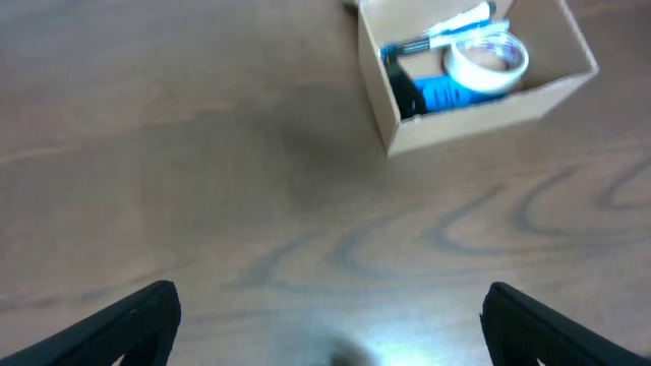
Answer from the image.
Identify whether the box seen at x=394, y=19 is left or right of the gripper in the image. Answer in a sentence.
The box seen at x=394, y=19 lies to the gripper's right.

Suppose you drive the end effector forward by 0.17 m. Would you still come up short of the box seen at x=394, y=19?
yep

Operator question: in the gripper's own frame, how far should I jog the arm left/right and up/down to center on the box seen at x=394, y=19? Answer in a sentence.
You'd move 0.075 m right and 0.075 m up.

